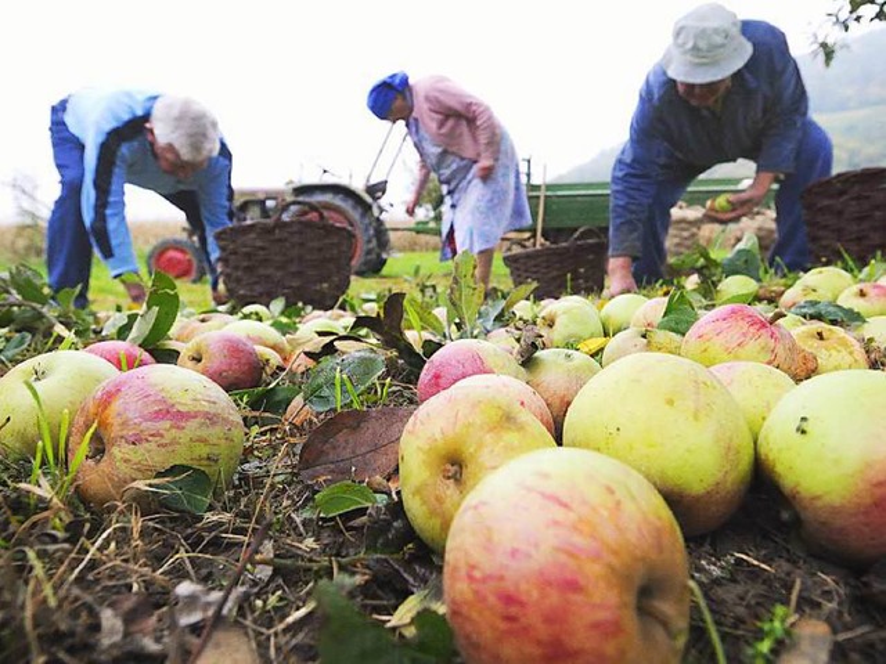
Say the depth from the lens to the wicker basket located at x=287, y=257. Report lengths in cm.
about 422.0 centimetres
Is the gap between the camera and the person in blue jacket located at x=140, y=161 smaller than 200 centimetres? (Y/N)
N
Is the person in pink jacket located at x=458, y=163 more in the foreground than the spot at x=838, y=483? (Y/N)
N
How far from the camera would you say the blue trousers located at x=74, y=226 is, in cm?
about 476.1 centimetres
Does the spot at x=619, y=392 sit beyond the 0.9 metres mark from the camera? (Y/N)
Y
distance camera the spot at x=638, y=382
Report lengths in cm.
about 198.2 centimetres
